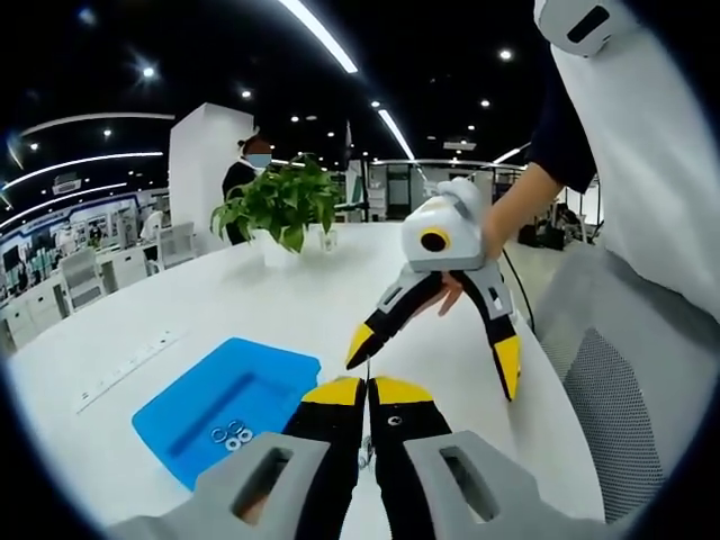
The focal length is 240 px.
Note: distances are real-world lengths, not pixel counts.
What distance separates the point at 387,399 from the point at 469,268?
164 mm

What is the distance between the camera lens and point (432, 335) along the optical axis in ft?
1.08

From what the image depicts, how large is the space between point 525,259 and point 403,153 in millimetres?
3781

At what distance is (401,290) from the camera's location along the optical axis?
0.817 feet

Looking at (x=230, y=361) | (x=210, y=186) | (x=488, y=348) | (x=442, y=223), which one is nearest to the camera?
(x=442, y=223)

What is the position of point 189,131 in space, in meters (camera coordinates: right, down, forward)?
(-2.459, -1.959, 2.205)

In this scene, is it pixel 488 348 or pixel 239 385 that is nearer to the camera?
pixel 239 385

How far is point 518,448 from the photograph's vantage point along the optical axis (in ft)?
0.43

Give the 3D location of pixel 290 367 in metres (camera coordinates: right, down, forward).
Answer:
(-0.074, 0.097, 0.216)

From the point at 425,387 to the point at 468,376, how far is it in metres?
0.06

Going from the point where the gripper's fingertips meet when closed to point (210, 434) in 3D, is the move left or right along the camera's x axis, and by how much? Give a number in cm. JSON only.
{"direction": "left", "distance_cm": 15.1}

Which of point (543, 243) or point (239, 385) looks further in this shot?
point (543, 243)

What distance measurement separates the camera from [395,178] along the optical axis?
17.677 ft

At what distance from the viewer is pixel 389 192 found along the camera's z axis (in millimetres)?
5502

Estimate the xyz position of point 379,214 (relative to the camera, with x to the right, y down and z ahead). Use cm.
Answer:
(34.5, -134.0, 551.9)

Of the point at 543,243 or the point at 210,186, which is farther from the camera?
the point at 543,243

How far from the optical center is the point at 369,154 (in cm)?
533.6

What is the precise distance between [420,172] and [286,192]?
5.33 metres

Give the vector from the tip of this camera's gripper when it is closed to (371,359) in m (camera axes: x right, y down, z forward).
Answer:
(0.005, 0.053, 0.170)

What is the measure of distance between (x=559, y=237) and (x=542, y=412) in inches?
227.39

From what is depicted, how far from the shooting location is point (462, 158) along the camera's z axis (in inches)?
201.65

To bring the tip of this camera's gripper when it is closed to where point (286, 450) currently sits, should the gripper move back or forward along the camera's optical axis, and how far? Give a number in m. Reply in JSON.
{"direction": "back", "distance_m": 0.066}

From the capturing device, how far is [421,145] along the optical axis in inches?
204.01

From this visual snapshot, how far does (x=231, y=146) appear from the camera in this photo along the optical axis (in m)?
2.67

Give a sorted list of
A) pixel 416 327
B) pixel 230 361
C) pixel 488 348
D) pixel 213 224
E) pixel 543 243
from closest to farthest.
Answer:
pixel 230 361
pixel 488 348
pixel 416 327
pixel 213 224
pixel 543 243

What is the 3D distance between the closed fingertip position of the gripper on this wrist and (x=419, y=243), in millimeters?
135

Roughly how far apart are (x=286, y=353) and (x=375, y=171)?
18.782 ft
